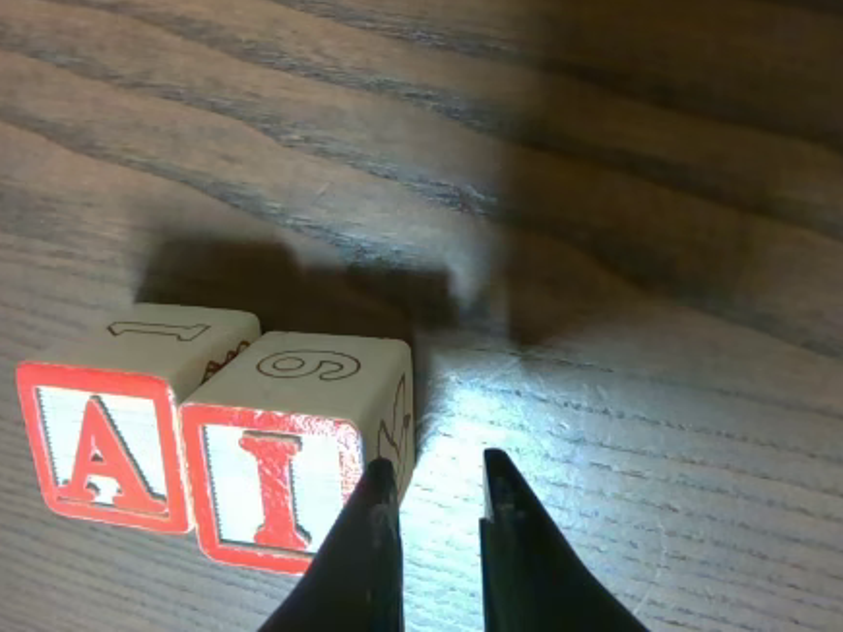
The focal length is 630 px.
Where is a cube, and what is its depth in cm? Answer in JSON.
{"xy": [107, 382], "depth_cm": 9.8}
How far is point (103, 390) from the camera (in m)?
0.098
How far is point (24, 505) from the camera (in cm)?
15.3
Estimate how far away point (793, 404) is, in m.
0.104
